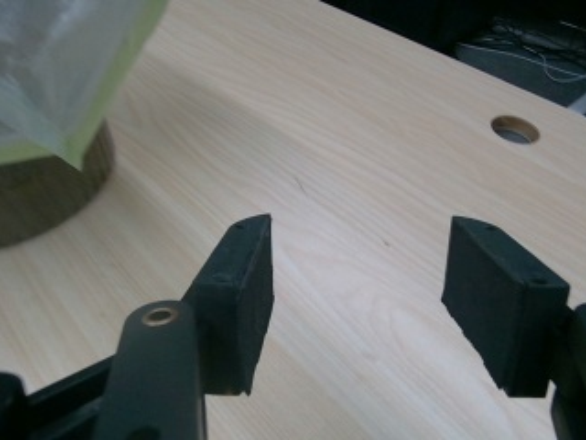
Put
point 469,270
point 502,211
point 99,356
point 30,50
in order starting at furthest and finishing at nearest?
1. point 502,211
2. point 99,356
3. point 30,50
4. point 469,270

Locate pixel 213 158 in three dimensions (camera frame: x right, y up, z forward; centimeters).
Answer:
(-7.0, 5.4, 36.0)

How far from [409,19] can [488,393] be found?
177.4cm

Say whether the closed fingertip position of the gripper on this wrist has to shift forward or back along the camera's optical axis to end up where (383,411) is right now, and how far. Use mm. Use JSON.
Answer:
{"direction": "forward", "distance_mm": 106}

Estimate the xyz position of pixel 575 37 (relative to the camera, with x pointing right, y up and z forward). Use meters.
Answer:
(1.449, 0.936, 1.911)

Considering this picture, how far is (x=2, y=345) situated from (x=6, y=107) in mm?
138

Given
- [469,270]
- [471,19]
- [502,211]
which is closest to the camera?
[469,270]

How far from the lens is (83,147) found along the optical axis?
0.24m

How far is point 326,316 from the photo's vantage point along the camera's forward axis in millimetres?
256

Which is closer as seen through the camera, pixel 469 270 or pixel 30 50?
pixel 469 270

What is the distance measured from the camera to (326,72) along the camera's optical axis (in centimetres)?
46.5

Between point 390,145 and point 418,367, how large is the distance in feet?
0.70

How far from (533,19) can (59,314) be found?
2573 mm

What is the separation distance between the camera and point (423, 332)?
24.7cm

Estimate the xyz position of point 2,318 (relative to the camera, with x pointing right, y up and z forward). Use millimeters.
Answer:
(-178, -61, 260)

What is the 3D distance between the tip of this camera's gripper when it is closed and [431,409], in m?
0.16

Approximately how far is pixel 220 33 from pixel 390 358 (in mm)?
464

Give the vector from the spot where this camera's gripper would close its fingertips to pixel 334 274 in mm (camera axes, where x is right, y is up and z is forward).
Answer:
(11, -31, 166)

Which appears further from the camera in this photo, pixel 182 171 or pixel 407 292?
pixel 182 171

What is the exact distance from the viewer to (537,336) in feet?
0.23

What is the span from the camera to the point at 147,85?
1.445 ft

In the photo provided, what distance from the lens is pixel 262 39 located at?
0.52m

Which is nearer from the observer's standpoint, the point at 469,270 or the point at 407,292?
the point at 469,270

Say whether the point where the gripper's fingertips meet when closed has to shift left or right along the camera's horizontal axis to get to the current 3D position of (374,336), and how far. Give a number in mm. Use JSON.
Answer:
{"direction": "right", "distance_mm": 33}

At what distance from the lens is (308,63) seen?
0.48 meters

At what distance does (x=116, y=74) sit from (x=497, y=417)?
11.51 inches

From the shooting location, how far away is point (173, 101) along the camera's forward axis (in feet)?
1.38
